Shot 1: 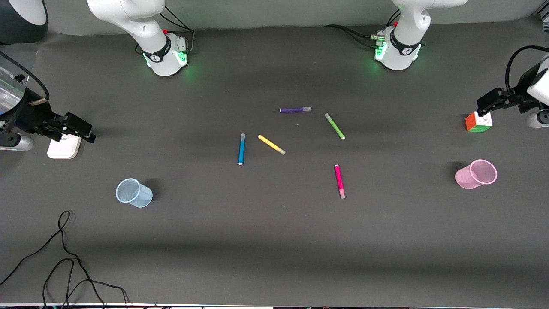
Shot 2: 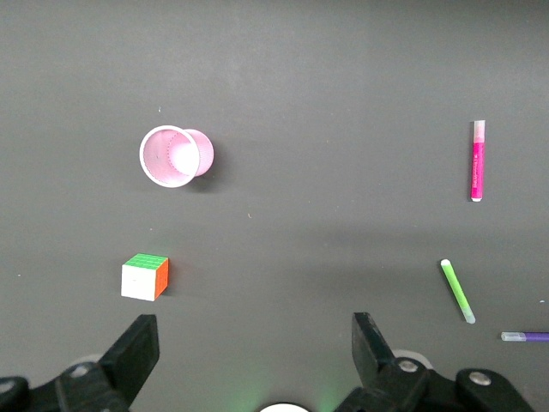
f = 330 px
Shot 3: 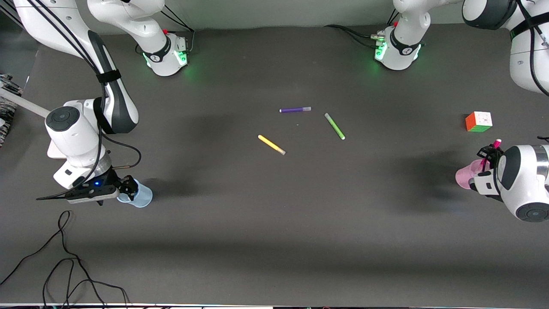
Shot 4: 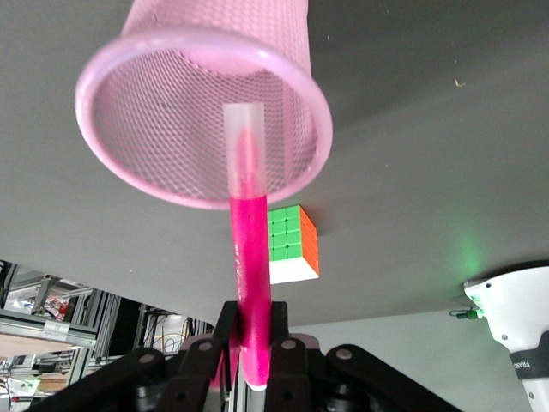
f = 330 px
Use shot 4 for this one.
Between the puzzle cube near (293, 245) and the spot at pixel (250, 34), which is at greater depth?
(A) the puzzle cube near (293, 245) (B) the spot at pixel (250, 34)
A
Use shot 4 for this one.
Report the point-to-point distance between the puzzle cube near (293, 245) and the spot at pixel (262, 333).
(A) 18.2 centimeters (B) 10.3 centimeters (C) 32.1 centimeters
A
